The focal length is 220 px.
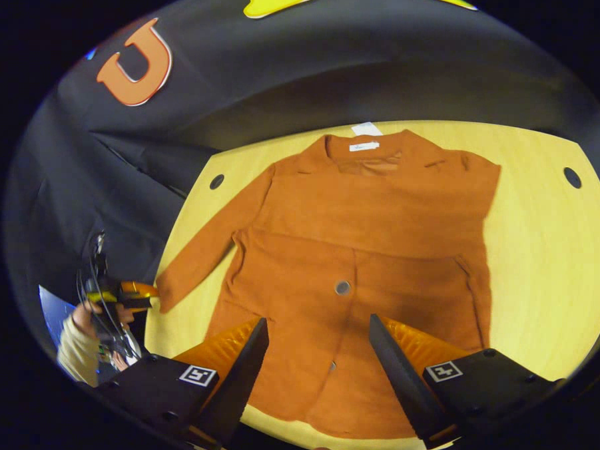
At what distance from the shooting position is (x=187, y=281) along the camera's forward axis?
43.9cm

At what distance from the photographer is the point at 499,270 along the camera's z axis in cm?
18.6

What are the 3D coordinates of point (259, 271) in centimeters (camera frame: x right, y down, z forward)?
(-7.1, 9.0, 35.9)

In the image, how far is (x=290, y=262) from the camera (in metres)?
0.337

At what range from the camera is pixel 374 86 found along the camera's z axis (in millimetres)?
302

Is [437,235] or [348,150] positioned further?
[348,150]

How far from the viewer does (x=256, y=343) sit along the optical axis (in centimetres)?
10.9

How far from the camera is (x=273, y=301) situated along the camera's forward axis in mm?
318

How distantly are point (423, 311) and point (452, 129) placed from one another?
406 mm

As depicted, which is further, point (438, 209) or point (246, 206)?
point (246, 206)

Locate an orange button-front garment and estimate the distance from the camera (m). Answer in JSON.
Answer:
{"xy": [357, 253], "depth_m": 0.290}

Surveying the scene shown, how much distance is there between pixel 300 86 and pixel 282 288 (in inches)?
16.41

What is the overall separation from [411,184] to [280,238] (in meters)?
0.238

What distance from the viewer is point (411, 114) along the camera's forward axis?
35.7 cm

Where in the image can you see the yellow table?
(557,253)

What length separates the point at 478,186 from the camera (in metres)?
0.228

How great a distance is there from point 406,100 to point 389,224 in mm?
296

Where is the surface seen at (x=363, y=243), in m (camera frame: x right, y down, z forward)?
(0.089, 0.030, 0.288)

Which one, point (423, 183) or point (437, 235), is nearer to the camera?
point (437, 235)

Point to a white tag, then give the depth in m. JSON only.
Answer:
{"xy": [367, 128], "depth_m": 0.414}
